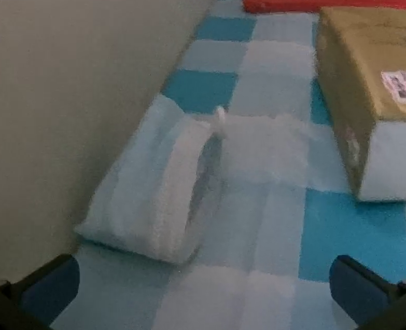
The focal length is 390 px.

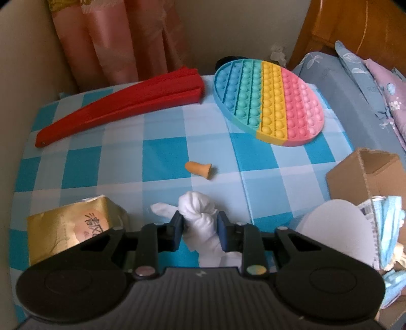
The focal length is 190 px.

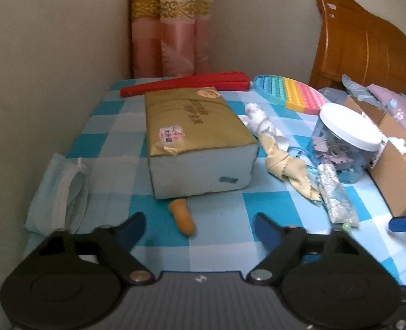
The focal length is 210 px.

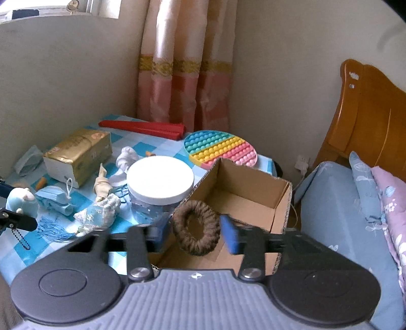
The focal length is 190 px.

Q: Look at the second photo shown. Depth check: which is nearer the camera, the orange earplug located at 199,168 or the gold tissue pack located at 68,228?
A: gold tissue pack
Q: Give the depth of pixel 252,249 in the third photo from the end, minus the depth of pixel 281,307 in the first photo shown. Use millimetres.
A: -78
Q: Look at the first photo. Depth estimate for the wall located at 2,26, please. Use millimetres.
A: 117
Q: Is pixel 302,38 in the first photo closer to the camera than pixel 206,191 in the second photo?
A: no
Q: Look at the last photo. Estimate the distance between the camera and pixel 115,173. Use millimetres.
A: 337
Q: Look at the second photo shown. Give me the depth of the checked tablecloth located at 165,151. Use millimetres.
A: 218
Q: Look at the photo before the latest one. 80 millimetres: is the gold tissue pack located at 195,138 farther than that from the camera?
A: yes
